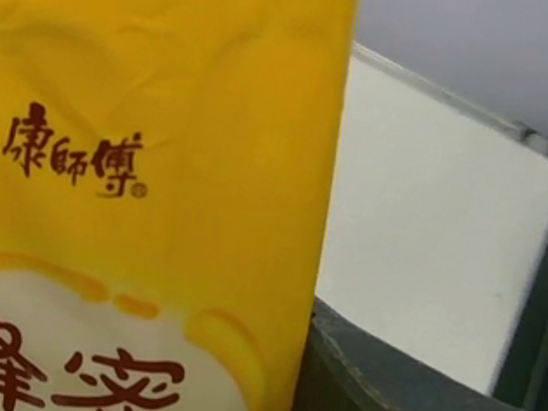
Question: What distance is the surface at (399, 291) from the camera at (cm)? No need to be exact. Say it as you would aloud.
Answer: sixty-two centimetres

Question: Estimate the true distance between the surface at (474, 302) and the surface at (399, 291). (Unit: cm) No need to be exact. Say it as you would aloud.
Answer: six centimetres

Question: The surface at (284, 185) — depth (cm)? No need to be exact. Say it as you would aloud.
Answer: nine centimetres

